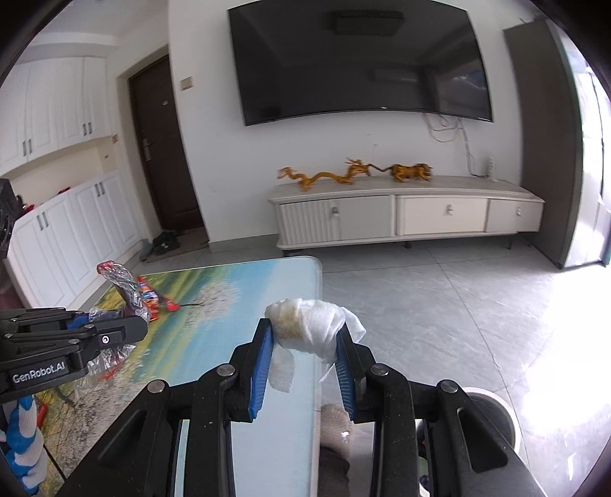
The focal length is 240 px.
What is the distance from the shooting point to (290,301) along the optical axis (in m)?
0.120

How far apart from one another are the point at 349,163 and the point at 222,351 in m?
1.191

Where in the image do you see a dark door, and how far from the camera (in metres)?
[160, 153], 1.904 metres

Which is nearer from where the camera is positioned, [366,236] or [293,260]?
[293,260]

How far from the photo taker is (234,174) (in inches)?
54.04

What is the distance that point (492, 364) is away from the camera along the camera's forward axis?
0.578 meters

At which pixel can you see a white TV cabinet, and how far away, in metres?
(405, 218), 1.131 metres

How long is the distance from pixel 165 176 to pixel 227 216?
1.196 meters

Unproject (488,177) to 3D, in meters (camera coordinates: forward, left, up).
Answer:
(1.137, -1.273, 0.607)

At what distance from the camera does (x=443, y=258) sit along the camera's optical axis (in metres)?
1.180

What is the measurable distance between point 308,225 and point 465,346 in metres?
0.922

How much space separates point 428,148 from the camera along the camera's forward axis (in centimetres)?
115.8

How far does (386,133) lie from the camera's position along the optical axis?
1144 millimetres

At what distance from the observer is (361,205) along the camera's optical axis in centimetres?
111.5

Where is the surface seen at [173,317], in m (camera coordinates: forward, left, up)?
(0.360, 0.224, -0.089)

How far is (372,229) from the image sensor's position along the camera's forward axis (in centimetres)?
117.8

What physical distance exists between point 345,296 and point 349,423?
0.623m

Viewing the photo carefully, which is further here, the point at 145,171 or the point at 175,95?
the point at 145,171

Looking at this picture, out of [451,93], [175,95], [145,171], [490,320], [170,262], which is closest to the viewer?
[490,320]
